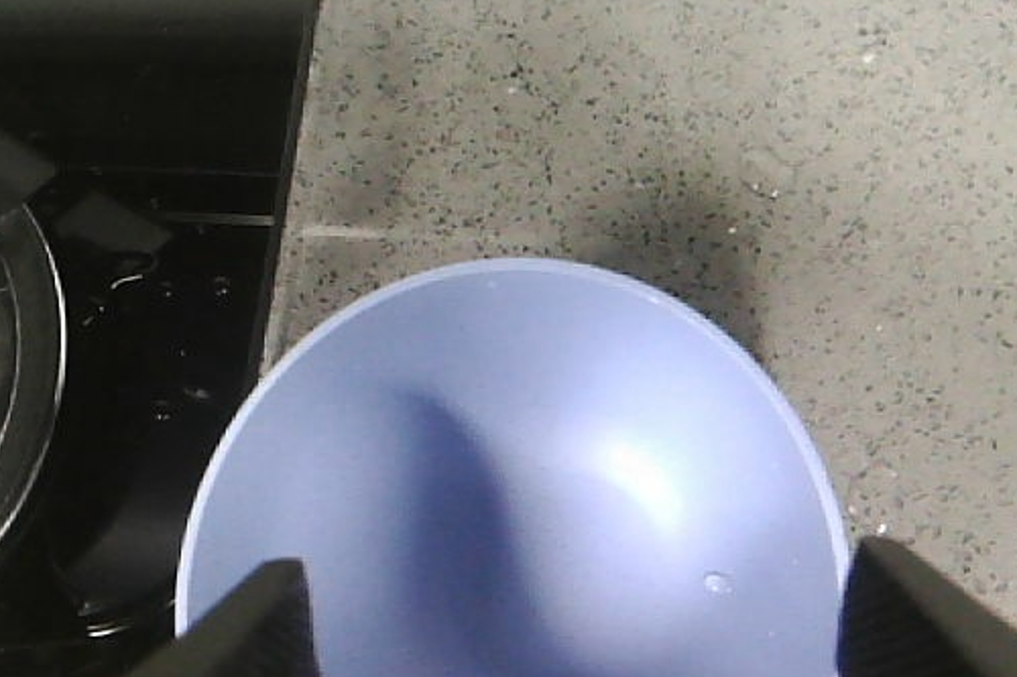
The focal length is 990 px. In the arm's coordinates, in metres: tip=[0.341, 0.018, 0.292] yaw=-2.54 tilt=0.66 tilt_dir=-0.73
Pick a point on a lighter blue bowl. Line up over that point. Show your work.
Lighter blue bowl: pixel (554, 503)
Going straight down, the gripper lands at: (694, 627)
Gap right in the picture ≈ -0.038 m
Gap up in the picture ≈ 0.035 m
Picture right, in the arm's axes = (cos(yaw), sin(yaw)) = (cos(-2.54), sin(-2.54)) = (-0.824, -0.566)
Picture up, in the arm's axes = (-sin(yaw), cos(yaw)) = (0.566, -0.824)
Move = gap right · picture right + gap up · picture up = -0.038 · (-0.824, -0.566) + 0.035 · (0.566, -0.824) = (0.051, -0.007) m
New position = tip + move = (0.341, 0.018) + (0.051, -0.007) = (0.392, 0.011) m
Length of the move = √(0.051² + (-0.007)²) = 0.051 m
Lined up before the move (within 0.02 m)? 0.051 ≥ 0.02, so no
